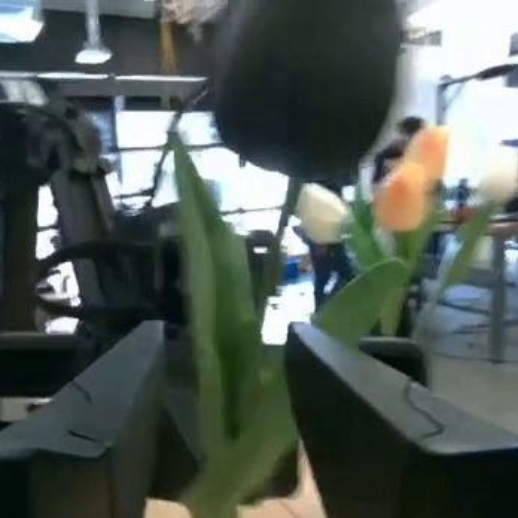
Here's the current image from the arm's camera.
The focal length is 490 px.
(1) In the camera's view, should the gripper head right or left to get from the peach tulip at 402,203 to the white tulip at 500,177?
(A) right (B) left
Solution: A
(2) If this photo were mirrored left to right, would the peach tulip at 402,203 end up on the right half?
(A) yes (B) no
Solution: B
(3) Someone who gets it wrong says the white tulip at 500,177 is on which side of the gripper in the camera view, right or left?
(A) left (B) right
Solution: A
